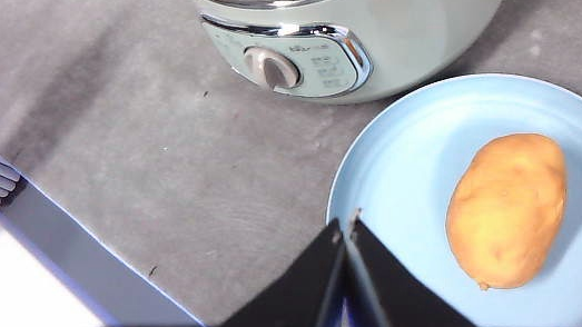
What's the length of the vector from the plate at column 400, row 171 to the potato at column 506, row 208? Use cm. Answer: Approximately 10.1 cm.
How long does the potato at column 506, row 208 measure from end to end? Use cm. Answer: Best guess, 9.2 cm.
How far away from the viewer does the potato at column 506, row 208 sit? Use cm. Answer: I'd say 27.2 cm.
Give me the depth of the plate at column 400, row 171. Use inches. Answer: 14.2 in from the camera.
